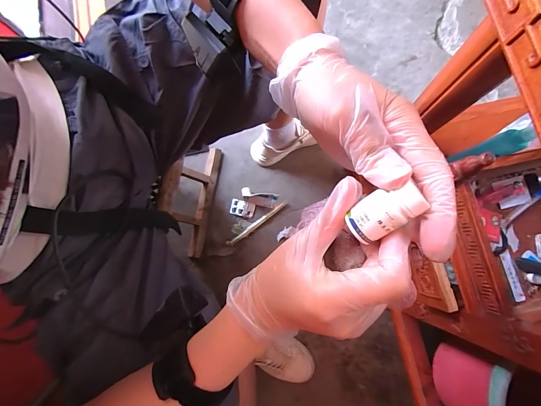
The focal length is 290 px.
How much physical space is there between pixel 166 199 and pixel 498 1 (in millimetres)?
535

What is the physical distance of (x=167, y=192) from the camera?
566mm

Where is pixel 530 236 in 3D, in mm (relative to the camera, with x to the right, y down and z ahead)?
(419, 54, 464)

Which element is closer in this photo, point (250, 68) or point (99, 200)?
point (99, 200)

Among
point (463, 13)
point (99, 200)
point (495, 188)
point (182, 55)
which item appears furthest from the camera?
point (463, 13)

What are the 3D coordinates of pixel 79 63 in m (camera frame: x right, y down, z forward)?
(-0.258, -0.189, 0.390)

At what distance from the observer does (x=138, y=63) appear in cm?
43.6

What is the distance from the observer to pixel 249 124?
1.814 feet

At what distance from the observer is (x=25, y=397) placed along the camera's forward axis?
1.157 ft

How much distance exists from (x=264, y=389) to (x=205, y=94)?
76.2 cm

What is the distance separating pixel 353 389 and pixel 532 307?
533 millimetres

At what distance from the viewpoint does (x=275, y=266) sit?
0.214 metres

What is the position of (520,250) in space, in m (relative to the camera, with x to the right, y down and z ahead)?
(0.399, 0.075, 0.458)

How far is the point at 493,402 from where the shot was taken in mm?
460

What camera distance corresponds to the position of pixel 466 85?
1.279 ft

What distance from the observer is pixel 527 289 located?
44.6cm

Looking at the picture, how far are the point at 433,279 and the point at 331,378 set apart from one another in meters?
0.478

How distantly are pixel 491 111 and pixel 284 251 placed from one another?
0.705 m

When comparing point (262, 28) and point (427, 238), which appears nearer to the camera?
point (427, 238)

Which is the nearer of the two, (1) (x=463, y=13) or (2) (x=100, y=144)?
(2) (x=100, y=144)

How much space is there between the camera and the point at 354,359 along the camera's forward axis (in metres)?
0.817

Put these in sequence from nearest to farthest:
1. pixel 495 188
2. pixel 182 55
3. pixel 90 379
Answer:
pixel 90 379, pixel 182 55, pixel 495 188
